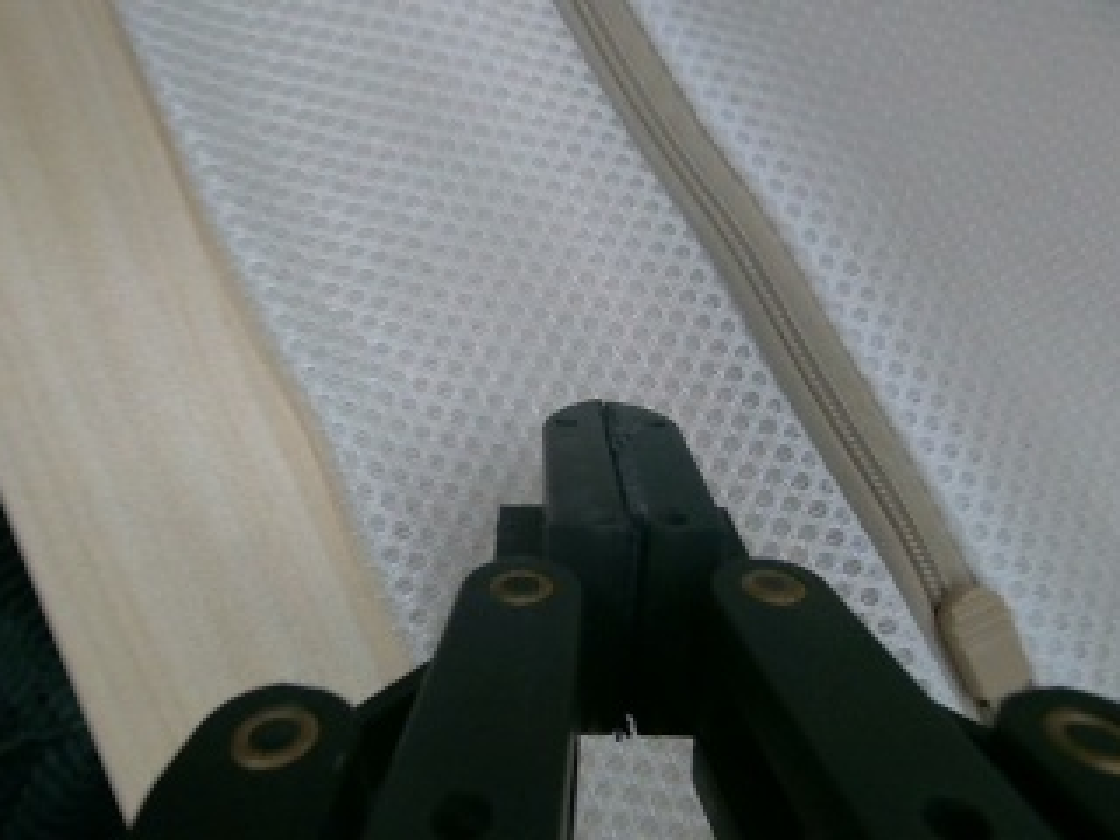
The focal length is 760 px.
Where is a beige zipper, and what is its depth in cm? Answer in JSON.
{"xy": [775, 330], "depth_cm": 13.3}
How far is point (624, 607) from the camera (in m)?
0.070
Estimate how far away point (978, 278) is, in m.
0.136
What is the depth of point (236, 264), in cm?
13.4
